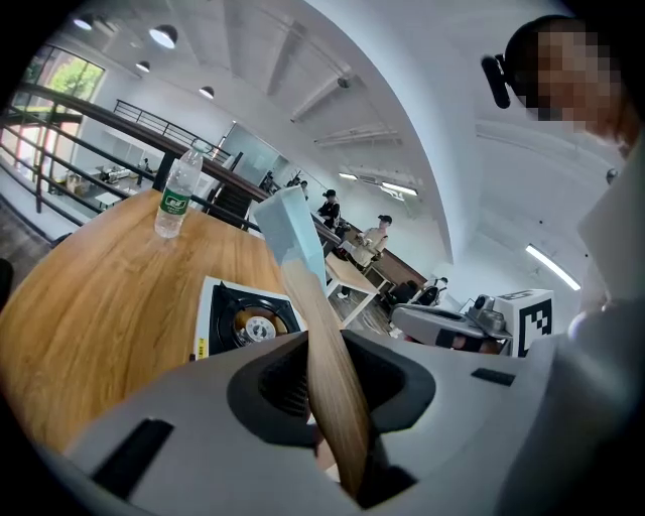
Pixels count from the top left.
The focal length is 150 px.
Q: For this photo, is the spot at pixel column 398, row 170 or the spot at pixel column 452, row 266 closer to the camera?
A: The spot at pixel column 452, row 266
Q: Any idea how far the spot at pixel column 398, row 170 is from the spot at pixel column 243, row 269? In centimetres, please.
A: ~468 cm
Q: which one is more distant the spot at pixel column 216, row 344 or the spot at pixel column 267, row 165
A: The spot at pixel column 267, row 165
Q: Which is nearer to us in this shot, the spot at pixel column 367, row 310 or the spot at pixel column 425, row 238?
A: The spot at pixel column 367, row 310
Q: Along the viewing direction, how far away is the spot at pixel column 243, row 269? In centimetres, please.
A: ~54 cm
